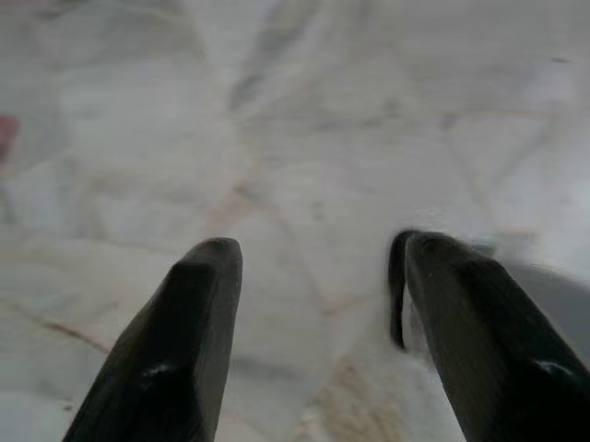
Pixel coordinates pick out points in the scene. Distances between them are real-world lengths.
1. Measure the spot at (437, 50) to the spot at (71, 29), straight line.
~806 millimetres
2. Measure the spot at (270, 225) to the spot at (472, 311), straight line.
~614 millimetres
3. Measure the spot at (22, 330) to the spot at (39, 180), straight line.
~324 millimetres
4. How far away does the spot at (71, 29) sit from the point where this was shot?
~847 millimetres
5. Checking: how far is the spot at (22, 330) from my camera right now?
~798 millimetres
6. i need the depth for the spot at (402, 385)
~590 millimetres
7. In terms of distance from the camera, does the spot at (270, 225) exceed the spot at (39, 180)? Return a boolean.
false
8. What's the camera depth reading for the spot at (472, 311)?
~67 millimetres
